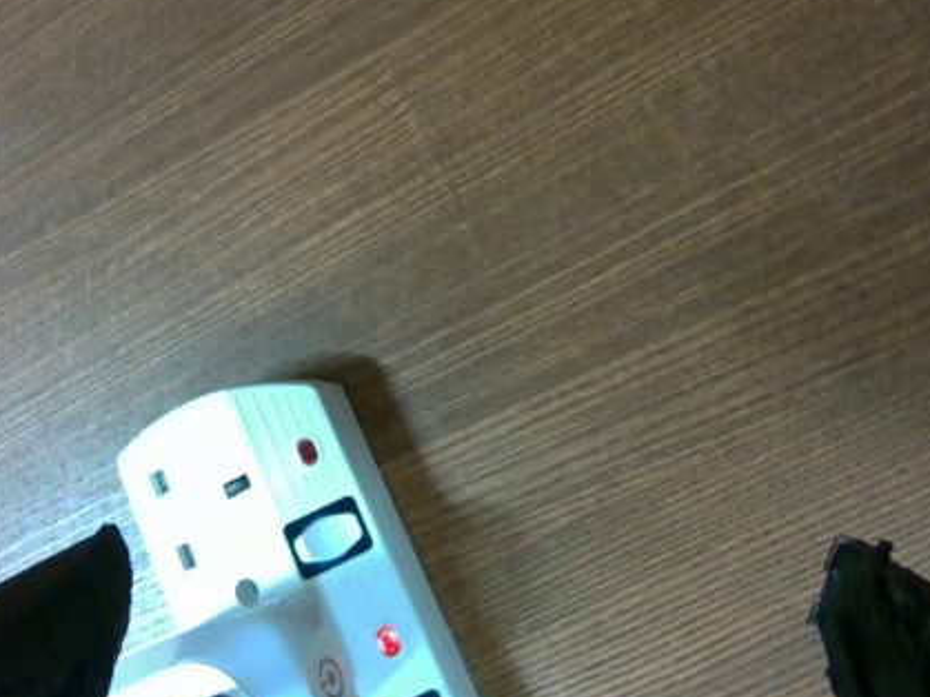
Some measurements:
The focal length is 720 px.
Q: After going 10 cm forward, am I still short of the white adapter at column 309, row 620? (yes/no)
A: No.
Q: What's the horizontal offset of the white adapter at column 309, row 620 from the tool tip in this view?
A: 0.040 m left.
